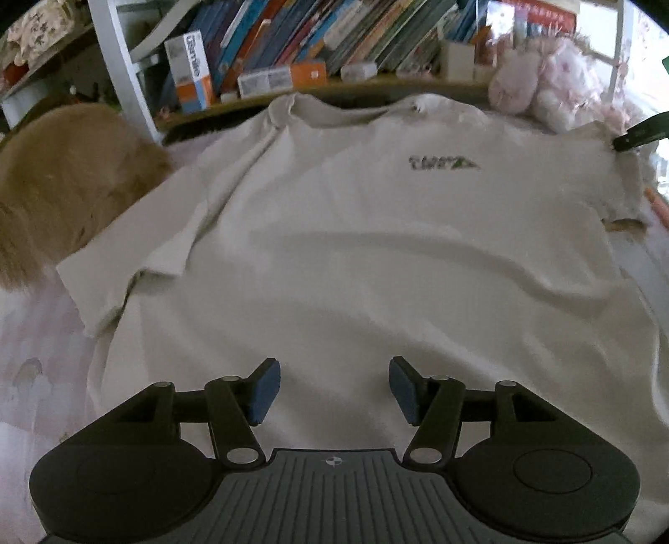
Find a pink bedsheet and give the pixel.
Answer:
(38,352)

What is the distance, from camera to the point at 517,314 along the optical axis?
18.4 centimetres

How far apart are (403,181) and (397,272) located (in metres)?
0.118

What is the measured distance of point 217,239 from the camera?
0.787ft

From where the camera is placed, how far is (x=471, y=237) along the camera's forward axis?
226 mm

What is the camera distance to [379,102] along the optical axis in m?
0.459

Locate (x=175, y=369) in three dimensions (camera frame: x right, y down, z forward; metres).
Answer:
(-0.099, 0.050, 0.172)

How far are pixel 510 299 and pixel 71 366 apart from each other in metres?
0.348

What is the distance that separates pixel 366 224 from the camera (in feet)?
0.793

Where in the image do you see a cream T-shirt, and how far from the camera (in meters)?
[356,260], 0.220 meters

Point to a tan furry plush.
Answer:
(63, 176)

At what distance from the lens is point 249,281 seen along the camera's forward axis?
215 mm

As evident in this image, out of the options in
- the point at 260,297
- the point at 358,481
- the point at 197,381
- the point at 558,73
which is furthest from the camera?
the point at 558,73

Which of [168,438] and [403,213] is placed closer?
[168,438]

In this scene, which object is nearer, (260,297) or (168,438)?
(168,438)

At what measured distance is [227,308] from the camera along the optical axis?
202 mm

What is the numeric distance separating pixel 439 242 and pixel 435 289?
0.043 m

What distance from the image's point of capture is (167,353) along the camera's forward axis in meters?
0.180

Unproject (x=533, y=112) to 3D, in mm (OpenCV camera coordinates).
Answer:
(333, -296, 386)

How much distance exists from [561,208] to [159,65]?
0.682 m
